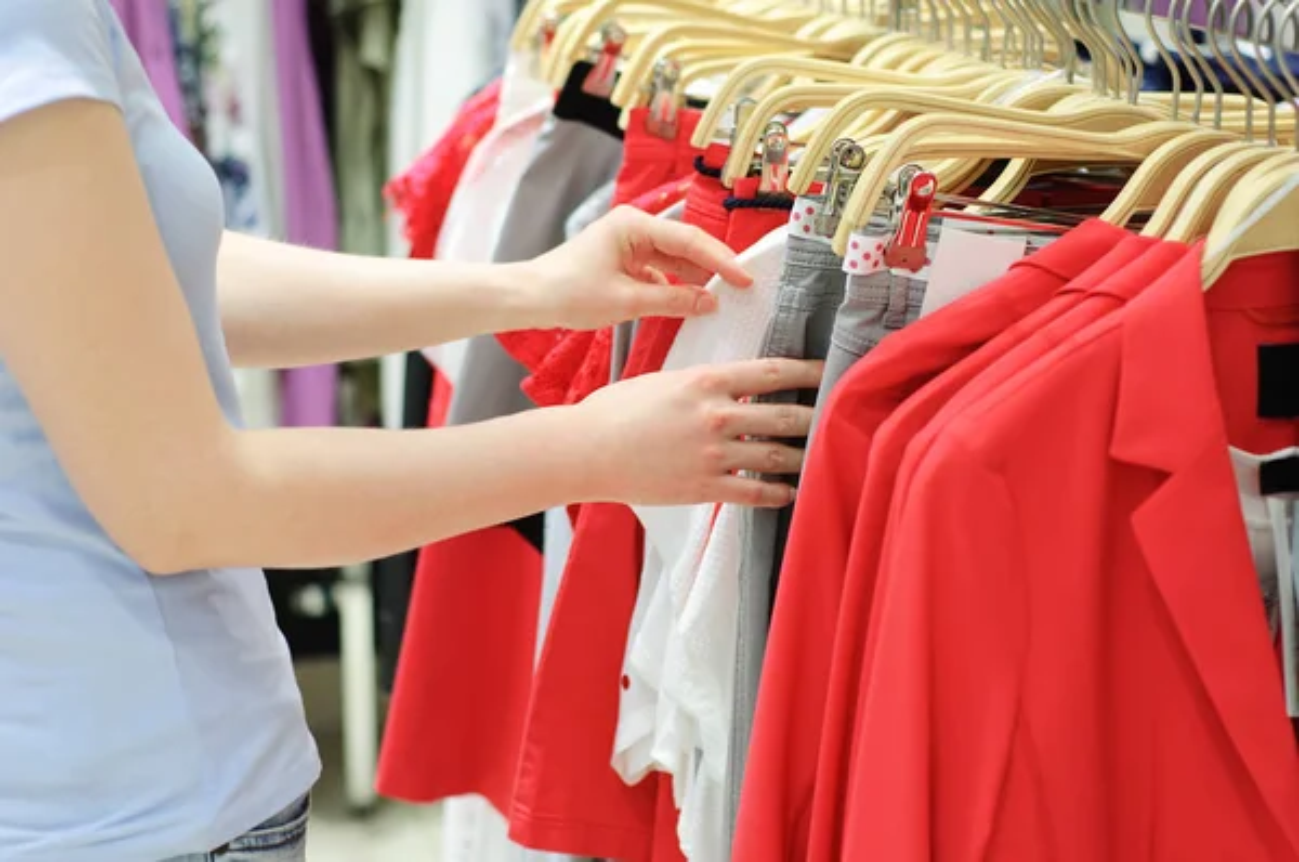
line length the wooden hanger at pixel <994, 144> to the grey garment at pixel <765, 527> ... 0.3 m
